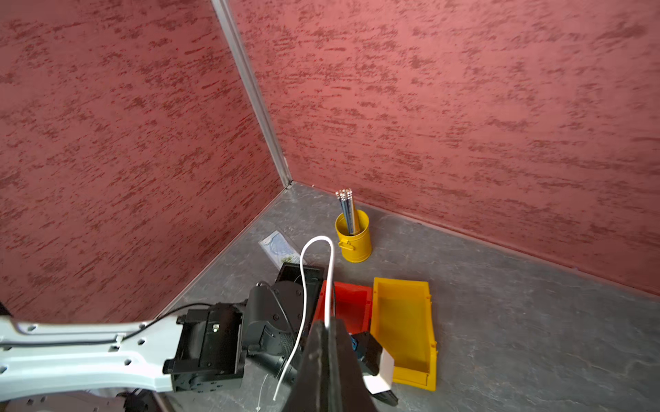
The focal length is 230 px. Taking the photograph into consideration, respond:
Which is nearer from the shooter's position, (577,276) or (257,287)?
(257,287)

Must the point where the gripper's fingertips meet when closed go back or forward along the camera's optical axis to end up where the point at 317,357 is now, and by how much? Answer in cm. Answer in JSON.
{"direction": "back", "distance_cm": 2.2}

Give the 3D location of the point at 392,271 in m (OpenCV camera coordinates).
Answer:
(0.185, 0.180, 0.643)

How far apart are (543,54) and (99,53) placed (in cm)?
86.3

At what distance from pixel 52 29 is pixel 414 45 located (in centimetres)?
71.2

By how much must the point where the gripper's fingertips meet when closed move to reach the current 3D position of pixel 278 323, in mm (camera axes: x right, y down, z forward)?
(-51, 71, 151)

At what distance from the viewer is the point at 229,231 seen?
2.946 feet

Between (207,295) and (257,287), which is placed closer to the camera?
(257,287)

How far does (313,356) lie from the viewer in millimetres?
73

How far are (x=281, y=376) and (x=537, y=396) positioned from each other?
476 mm

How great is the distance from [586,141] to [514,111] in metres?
0.126

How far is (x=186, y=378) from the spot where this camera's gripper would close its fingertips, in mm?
250

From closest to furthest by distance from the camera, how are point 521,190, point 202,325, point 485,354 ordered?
point 202,325
point 485,354
point 521,190

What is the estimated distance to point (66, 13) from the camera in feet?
1.499

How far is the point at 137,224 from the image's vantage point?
64.3 centimetres

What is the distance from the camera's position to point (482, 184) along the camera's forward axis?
0.571 meters

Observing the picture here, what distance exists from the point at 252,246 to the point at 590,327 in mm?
868

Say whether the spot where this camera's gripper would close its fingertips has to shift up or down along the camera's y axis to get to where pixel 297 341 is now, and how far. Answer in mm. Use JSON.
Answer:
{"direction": "down", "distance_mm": 92}

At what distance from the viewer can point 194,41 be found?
645mm

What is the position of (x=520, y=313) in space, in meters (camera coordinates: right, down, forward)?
(0.432, 0.231, 0.511)

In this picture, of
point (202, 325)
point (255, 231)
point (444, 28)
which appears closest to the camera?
point (202, 325)

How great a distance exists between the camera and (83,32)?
1.576 feet

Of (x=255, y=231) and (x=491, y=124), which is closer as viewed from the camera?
(x=491, y=124)

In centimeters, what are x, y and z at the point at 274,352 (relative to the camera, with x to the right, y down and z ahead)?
(-6.0, 16.5, 27.0)

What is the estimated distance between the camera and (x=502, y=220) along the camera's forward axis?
601 mm

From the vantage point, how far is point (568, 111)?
1.314 feet

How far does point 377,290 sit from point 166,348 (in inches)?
17.27
